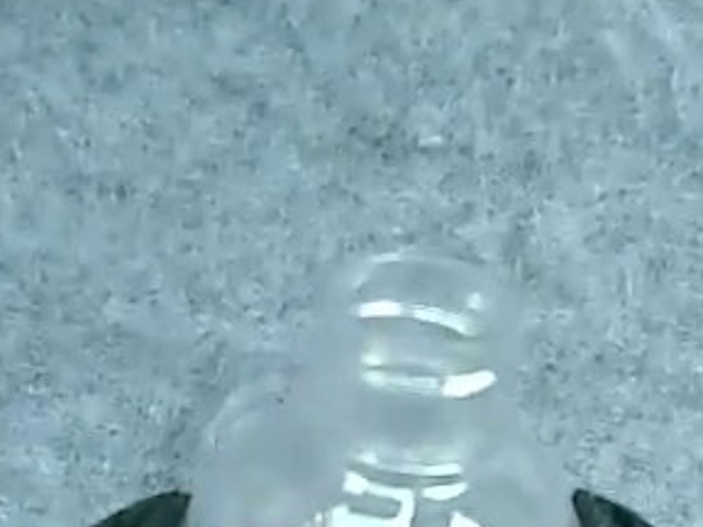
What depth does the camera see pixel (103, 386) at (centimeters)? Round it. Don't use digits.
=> twenty-three centimetres
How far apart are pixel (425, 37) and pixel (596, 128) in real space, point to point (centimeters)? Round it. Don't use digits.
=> four centimetres
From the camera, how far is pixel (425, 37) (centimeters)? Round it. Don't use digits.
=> twenty-two centimetres
